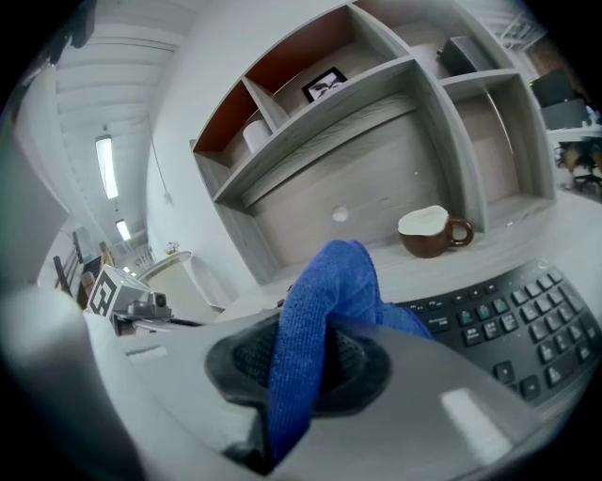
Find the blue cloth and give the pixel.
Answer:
[324,291]

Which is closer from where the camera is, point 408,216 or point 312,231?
point 408,216

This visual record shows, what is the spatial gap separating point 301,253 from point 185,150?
99.1cm

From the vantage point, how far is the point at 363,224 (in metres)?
0.388

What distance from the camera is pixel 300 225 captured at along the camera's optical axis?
478 mm

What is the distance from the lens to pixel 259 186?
46.1cm

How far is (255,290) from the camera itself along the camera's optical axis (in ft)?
1.516

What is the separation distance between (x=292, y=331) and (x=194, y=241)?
1.328 metres

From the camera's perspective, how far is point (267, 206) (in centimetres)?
50.0

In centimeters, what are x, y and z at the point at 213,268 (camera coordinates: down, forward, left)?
(22.6, 103.9, 72.5)

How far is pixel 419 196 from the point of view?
0.951 ft

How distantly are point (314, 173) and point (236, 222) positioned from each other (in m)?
0.310

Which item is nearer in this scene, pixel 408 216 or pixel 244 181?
pixel 408 216

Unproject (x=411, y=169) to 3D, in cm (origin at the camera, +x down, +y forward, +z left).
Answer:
(-17.5, 27.6, -27.0)

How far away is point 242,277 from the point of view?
870mm

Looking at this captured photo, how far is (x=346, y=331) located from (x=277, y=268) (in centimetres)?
51.3

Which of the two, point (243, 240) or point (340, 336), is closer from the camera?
point (340, 336)

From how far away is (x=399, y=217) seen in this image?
1.097 feet
